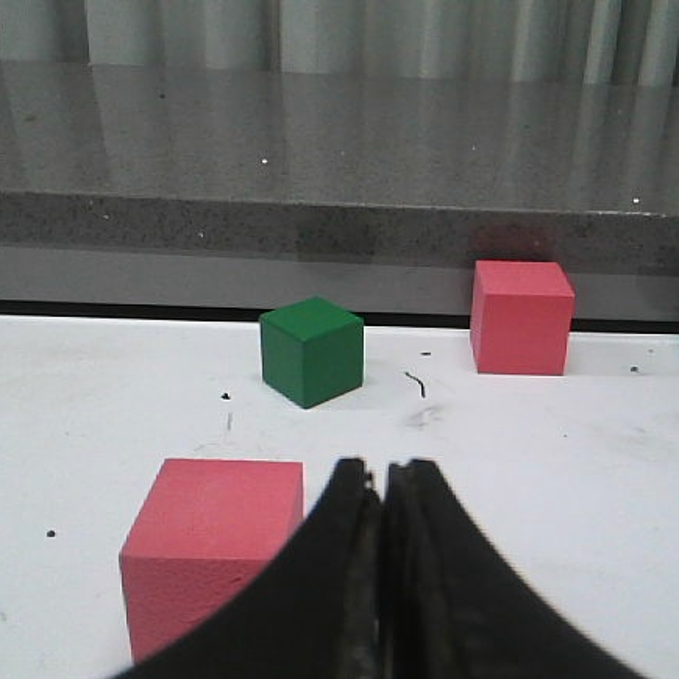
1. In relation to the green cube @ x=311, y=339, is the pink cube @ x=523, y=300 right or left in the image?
right
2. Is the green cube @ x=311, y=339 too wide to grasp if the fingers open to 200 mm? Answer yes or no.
No
